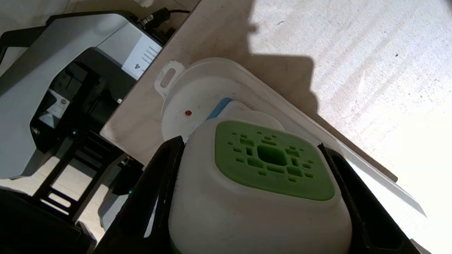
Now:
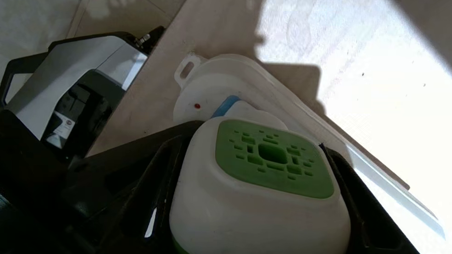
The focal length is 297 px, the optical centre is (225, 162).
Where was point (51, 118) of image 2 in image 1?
[45, 96]
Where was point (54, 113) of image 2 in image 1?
[49, 91]
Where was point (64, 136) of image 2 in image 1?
[58, 116]
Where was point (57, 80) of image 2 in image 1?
[54, 56]
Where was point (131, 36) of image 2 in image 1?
[133, 15]
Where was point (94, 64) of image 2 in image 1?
[94, 42]
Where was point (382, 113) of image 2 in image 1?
[408, 97]
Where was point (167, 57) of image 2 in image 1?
[198, 22]
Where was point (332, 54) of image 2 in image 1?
[365, 32]
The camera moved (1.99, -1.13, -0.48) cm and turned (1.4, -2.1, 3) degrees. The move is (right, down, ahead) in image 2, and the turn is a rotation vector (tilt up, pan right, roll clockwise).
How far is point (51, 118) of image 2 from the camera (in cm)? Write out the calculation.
Match in image 1: (45, 96)
Lens distortion: small
Corrected for the turn = (45, 96) rotated by (-1.4, 2.1, -3) degrees = (57, 114)
Disparity in x = 57 − 51 = 6 px, too small to triangulate
Depth by eye ≈ 77.8 cm
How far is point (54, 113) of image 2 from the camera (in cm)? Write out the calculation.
Match in image 1: (49, 91)
Lens distortion: small
Corrected for the turn = (49, 91) rotated by (-1.4, 2.1, -3) degrees = (61, 109)
Disparity in x = 61 − 54 = 7 px, too small to triangulate
Depth by eye ≈ 77.1 cm
